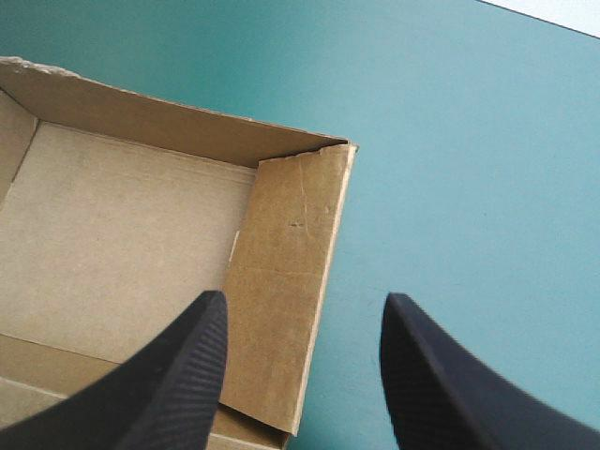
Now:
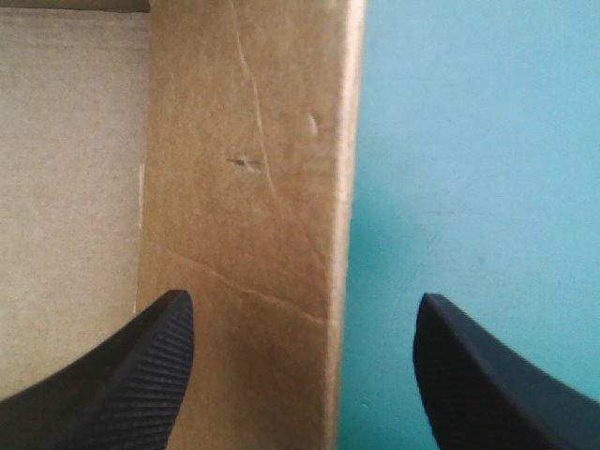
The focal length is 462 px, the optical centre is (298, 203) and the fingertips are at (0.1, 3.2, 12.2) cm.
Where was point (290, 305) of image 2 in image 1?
[307, 273]
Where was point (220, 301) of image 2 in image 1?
[275, 281]
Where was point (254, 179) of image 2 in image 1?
[300, 230]
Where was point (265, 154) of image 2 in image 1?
[306, 221]
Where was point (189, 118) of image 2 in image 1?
[271, 210]
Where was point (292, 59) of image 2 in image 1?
[322, 189]
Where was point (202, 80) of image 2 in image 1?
[281, 195]
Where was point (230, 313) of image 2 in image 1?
[279, 285]
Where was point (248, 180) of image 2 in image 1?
[297, 231]
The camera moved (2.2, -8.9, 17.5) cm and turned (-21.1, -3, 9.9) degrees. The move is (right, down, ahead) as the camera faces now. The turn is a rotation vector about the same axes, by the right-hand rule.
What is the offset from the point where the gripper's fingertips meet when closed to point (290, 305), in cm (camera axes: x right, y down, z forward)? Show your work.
In image 1: (307, 273)
Lens distortion: small
With the camera's turn undone = (307, 273) rotated by (21.1, 3, -9.9) degrees = (329, 97)
Disparity in y = 97 - 305 = -208 px
Pixels from centre = 97 - 203 = -106 px
Depth = (focal length × move down - pixels from centre × move ahead) / disparity = (462 × (-8.9) - (-106) × 17.5) / (-208) = (-4111.8 - (-1855)) / (-208) = -2256.8 / (-208) = 10.9 cm
Right of the camera = (x - centre x) × depth / focal length = (290 - 298) × 10.9 / 462 = -0.2 cm
Down from the camera = (y - centre y) × depth / focal length = (305 - 203) × 10.9 / 462 = 2.4 cm
Offset = (right, down, depth) - fingertips = (-0.2, 2.4, 10.9) - (0.1, 3.2, 12.2) = (-0.3, -0.8, -1.3) cm
Would closing now pinch that exact spot? maybe
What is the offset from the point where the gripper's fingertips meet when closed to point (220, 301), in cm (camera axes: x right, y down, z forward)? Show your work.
In image 1: (275, 281)
Lens distortion: small
With the camera's turn undone = (275, 281) rotated by (21.1, 3, -9.9) degrees = (298, 110)
Disparity in y = 110 - 301 = -191 px
Pixels from centre = 110 - 203 = -93 px
Depth = (focal length × move down - pixels from centre × move ahead) / disparity = (462 × (-8.9) - (-93) × 17.5) / (-191) = (-4111.8 - (-1627.5)) / (-191) = -2484.3 / (-191) = 13.0 cm
Right of the camera = (x - centre x) × depth / focal length = (220 - 298) × 13.0 / 462 = -2.2 cm
Down from the camera = (y - centre y) × depth / focal length = (301 - 203) × 13.0 / 462 = 2.8 cm
Offset = (right, down, depth) - fingertips = (-2.2, 2.8, 13.0) - (0.1, 3.2, 12.2) = (-2.3, -0.4, 0.8) cm
Would closing now pinch that exact spot? maybe
